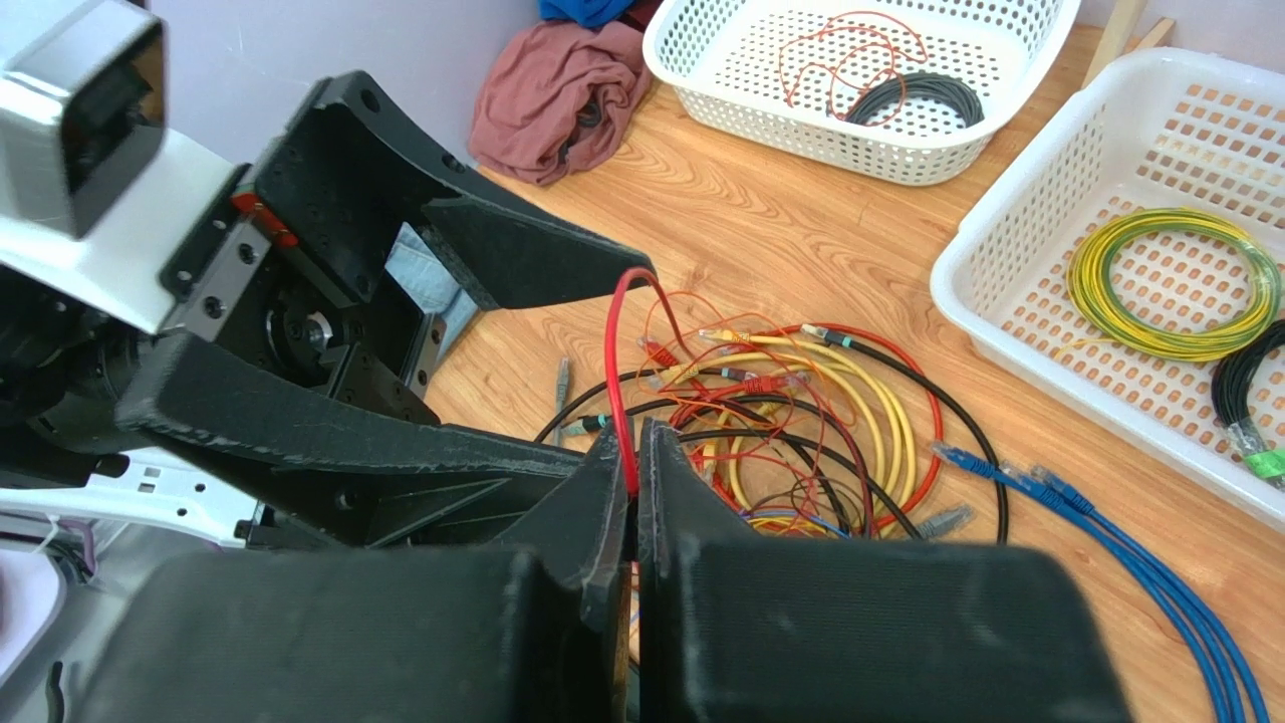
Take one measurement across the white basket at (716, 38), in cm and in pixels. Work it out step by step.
Real size ≈ 29.7 cm
Edges: (678, 92), (1031, 92)
Size in pixels = 1031 - 678 = 353 px
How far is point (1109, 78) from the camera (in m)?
0.46
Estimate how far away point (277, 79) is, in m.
0.61
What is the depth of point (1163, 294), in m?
0.48
